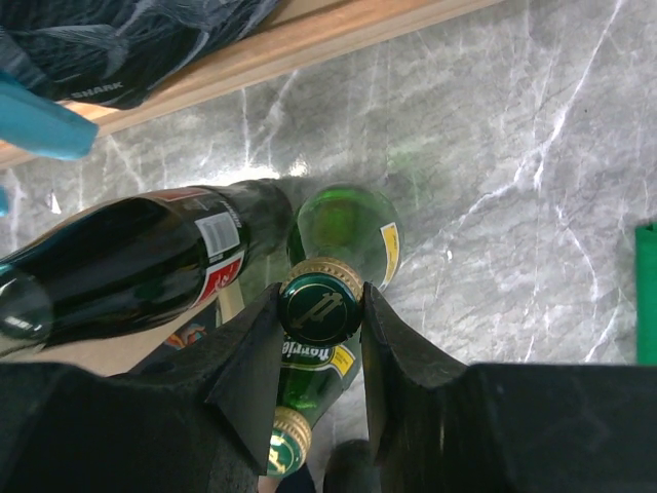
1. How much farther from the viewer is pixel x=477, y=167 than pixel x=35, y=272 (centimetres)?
20.1 cm
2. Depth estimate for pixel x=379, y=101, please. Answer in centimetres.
32.1 cm
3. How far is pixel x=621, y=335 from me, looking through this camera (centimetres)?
32.8 cm
